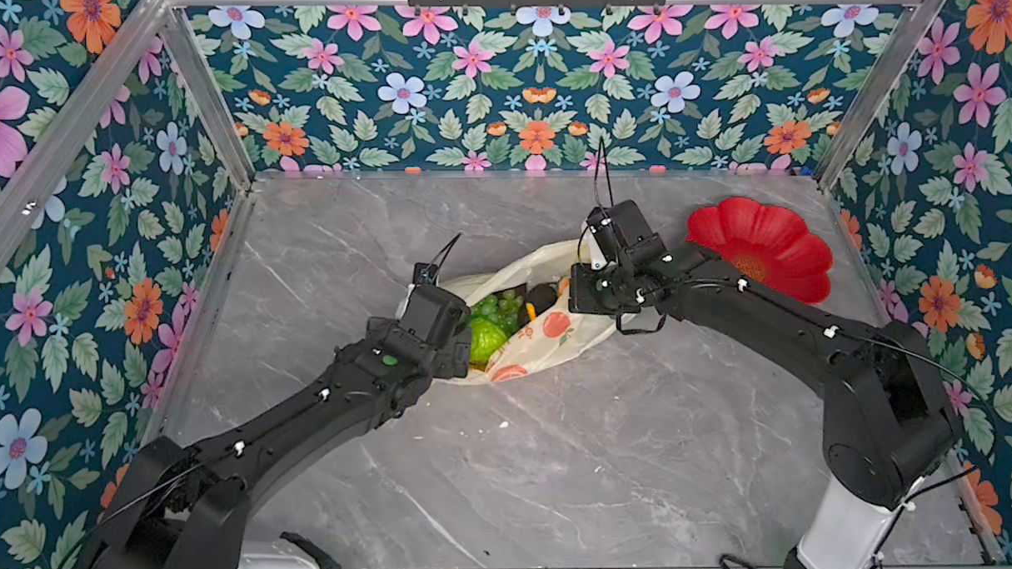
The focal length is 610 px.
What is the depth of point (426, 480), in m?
0.87
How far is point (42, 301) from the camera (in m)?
0.75
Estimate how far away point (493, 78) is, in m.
1.10
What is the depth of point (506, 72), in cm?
108.7
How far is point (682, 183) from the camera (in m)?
1.23
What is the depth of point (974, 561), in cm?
79.9
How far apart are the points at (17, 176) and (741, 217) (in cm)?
108.4
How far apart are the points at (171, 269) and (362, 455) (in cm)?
46.7
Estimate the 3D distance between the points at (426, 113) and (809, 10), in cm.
68.1
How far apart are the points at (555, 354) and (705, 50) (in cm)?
59.0
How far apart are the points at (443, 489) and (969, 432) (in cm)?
77.9
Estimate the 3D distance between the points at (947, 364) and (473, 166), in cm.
88.3
